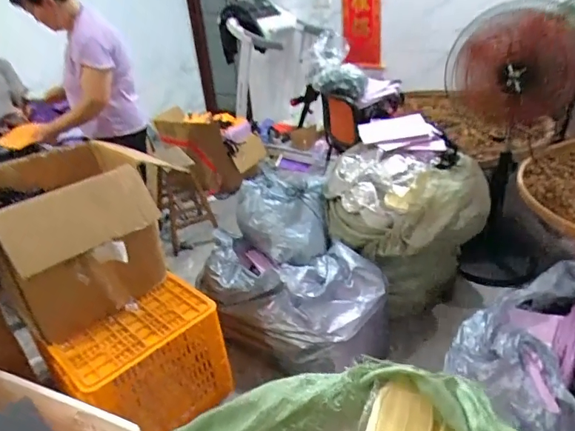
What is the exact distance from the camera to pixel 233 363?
5.317 ft

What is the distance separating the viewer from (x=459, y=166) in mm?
1718

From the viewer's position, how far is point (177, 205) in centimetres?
262.3

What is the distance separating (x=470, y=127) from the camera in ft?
7.386

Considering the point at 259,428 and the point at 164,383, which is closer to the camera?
the point at 259,428

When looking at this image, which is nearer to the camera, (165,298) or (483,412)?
(483,412)

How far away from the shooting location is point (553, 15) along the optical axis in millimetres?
2052

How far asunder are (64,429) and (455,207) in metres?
1.434

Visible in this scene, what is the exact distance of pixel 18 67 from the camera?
7.553 ft

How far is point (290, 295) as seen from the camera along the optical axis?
150.4 centimetres

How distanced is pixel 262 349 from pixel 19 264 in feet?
2.817

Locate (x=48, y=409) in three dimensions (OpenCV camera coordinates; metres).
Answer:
(-0.651, 0.530, 1.175)

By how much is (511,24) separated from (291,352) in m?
1.617

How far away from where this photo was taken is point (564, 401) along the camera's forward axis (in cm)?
121.5

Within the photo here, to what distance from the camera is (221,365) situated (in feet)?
4.893

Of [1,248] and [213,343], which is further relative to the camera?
[213,343]

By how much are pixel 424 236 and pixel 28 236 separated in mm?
1245

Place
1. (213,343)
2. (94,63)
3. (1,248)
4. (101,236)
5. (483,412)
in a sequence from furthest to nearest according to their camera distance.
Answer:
(94,63) > (213,343) > (101,236) > (1,248) > (483,412)

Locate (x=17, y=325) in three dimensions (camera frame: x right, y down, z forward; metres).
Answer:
(-1.008, 0.411, 1.610)

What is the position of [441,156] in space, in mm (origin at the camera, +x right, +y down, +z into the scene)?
(603, -230, 1685)

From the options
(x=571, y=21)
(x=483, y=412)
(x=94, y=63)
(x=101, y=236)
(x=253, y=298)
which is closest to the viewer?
(x=483, y=412)

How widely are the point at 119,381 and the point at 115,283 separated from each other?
0.944ft

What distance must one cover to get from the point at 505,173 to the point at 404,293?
80.1 cm
